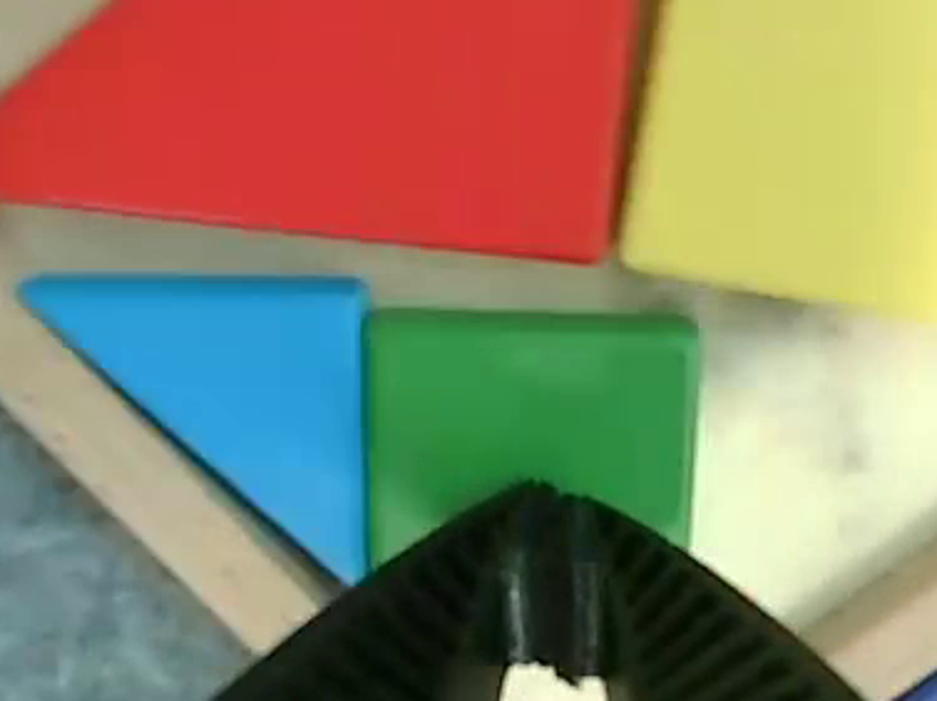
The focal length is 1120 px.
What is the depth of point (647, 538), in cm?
10.8
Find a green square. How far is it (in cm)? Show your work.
Location: (485, 401)
Opposite edges: (369, 438), (692, 438)
Apparent span = 692 - 369 = 323 px
True span ≈ 3.4 cm
Distance from the camera = focal length · true span / apparent span = 1120 · 3.4 / 323 = 11.8 cm
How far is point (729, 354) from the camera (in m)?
0.125
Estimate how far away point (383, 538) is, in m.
0.120
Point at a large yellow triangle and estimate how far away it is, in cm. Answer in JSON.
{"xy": [873, 135], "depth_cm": 11.2}
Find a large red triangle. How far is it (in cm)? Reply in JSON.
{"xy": [381, 53], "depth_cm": 10.7}
